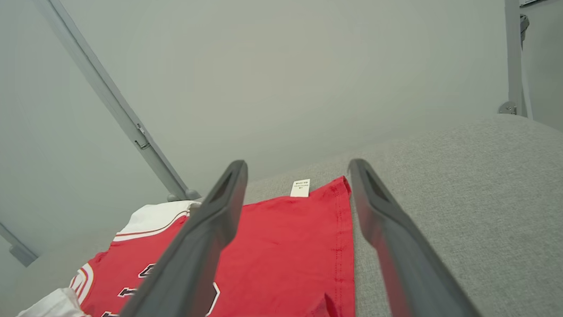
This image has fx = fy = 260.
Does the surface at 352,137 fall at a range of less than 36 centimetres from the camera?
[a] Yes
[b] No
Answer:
b
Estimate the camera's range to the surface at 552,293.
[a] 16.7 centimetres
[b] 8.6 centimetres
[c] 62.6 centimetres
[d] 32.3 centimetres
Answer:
a
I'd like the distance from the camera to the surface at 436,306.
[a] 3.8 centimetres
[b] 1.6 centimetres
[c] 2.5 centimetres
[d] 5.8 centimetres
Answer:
d
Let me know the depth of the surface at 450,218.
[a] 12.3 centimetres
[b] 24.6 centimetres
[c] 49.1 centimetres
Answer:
b
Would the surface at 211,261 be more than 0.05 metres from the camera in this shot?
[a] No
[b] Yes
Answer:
b
